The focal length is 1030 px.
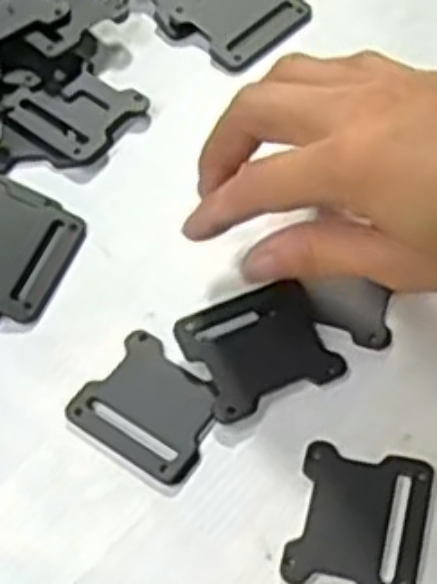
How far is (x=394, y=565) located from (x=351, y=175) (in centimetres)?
12.5

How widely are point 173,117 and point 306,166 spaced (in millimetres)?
135

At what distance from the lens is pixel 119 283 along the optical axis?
1.304ft

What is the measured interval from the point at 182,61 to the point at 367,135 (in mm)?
168

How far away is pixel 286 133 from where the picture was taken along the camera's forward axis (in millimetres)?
341

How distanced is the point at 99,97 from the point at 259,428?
16.9cm

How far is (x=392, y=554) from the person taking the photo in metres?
0.33

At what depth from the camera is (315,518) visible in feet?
1.10

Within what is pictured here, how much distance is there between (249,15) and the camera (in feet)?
1.52

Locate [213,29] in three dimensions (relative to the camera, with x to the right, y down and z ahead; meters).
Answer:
(-0.002, -0.114, 0.461)

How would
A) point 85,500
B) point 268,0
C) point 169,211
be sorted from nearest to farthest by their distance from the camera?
point 85,500 → point 169,211 → point 268,0

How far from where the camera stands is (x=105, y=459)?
0.35 meters

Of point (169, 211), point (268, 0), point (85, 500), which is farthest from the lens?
point (268, 0)

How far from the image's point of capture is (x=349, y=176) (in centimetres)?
31.2

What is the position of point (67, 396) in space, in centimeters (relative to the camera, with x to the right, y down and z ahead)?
(-5.4, 3.8, 37.0)

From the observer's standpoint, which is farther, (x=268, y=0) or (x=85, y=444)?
(x=268, y=0)

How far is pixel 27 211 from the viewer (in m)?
0.41

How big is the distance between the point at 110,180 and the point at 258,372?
11.1 centimetres

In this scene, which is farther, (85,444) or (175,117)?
(175,117)

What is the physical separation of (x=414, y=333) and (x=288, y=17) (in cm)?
17.0

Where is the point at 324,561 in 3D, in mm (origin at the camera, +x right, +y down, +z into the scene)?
(35, 88, 327)

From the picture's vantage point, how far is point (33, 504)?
349mm

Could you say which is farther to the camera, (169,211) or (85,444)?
(169,211)
